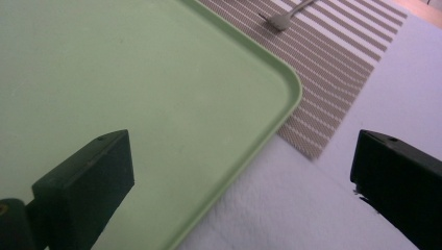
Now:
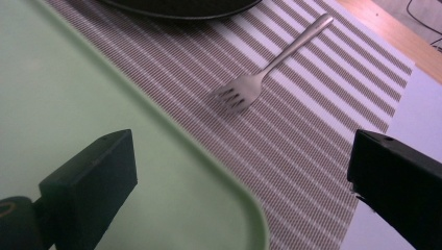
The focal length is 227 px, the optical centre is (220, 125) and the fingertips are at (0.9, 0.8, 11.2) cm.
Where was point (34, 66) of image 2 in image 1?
[154, 7]
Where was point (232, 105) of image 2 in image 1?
[270, 30]
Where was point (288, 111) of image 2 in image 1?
[310, 36]
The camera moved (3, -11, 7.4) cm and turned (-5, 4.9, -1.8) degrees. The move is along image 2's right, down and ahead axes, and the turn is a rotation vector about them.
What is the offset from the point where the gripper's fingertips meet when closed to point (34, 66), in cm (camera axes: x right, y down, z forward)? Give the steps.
Match in image 1: (154, 7)
Lens distortion: small
With the camera's turn undone = (154, 7) rotated by (5, -4.9, 1.8) degrees = (133, -26)
Parallax in x = 133 - 34 = 99 px
Pixels from centre = 133 - 220 = -87 px
Depth = (focal length * move right - pixels from centre * move ahead) / parallax = (227 * 3 - (-87) * 7.4) / 99 = (681 - (-643.8)) / 99 = 1324.8 / 99 = 13.4 cm
Right of the camera = (x - centre x) * depth / focal length = (34 - 220) * 13.4 / 227 = -11.0 cm
Down from the camera = (y - centre y) * depth / focal length = (66 - 125) * 13.4 / 227 = -3.5 cm
From the fingertips = (right, down, depth) - fingertips = (-11.0, -3.5, 13.4) - (0.9, 0.8, 11.2) = (-11.9, -4.3, 2.2) cm
Between the fingers? no
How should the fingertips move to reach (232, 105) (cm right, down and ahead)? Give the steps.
Match in image 1: (270, 30)
Lens distortion: small
With the camera's turn undone = (270, 30) rotated by (5, -4.9, 1.8) degrees = (255, 9)
Parallax in y = 9 - 105 = -96 px
Pixels from centre = 9 - 125 = -116 px
Depth = (focal length * move down - pixels from centre * move ahead) / parallax = (227 * (-11) - (-116) * 7.4) / (-96) = (-2497 - (-858.4)) / (-96) = -1638.6 / (-96) = 17.1 cm
Right of the camera = (x - centre x) * depth / focal length = (232 - 220) * 17.1 / 227 = 0.9 cm
Down from the camera = (y - centre y) * depth / focal length = (105 - 125) * 17.1 / 227 = -1.5 cm
From the fingertips = (right, down, depth) - fingertips = (0.9, -1.5, 17.1) - (0.9, 0.8, 11.2) = (0.0, -2.3, 5.9) cm
Between the fingers? no
